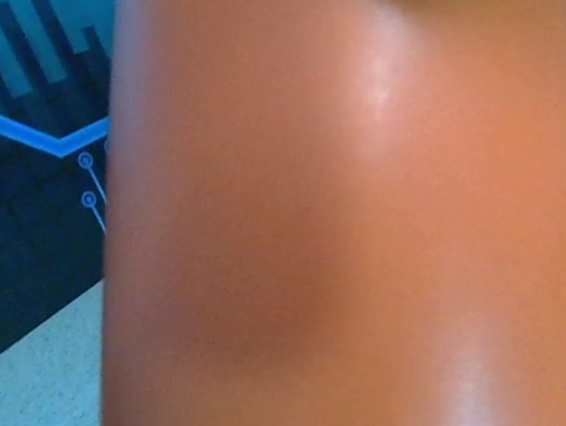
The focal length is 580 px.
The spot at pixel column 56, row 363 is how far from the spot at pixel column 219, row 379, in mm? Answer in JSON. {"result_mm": 547}
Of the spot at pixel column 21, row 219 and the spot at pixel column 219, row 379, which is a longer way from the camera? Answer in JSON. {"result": "spot at pixel column 21, row 219"}
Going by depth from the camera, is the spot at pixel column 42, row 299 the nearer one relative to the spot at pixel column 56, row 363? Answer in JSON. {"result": false}
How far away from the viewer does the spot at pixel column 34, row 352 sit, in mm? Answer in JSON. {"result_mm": 572}
